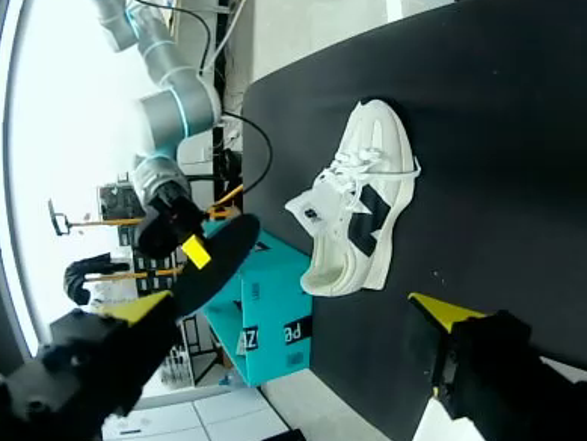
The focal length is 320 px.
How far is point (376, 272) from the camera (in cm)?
43.6
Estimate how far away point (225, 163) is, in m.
2.886
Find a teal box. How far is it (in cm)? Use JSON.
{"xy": [260, 316], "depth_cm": 58.6}
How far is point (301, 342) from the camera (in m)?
0.645
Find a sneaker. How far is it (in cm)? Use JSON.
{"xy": [350, 209], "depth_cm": 41.0}
